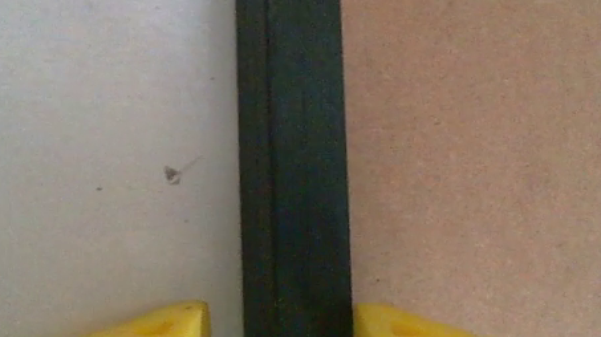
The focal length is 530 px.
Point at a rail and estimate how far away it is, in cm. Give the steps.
Location: (295, 80)
Edge pixels: (239, 134), (345, 130)
Span in pixels = sqrt((345 - 239)^2 + (134 - 130)^2) = 106 px
True span: about 1.9 cm
Distance from the camera = focal length * true span / span in pixels = 530 * 1.9 / 106 = 9.5 cm
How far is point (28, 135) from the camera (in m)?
0.085
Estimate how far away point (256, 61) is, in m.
0.093
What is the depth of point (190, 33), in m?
0.098
